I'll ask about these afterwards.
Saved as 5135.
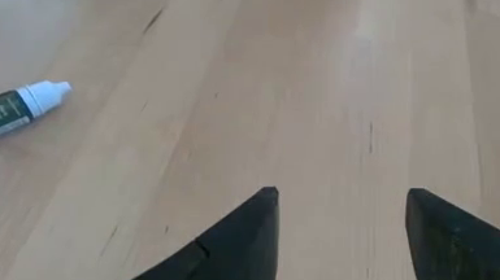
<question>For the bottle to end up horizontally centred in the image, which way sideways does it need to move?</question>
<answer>Right</answer>
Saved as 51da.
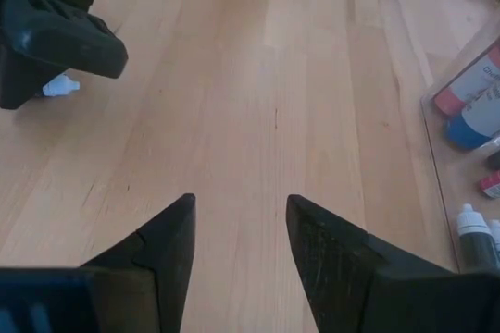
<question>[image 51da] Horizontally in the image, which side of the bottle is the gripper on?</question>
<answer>Left</answer>
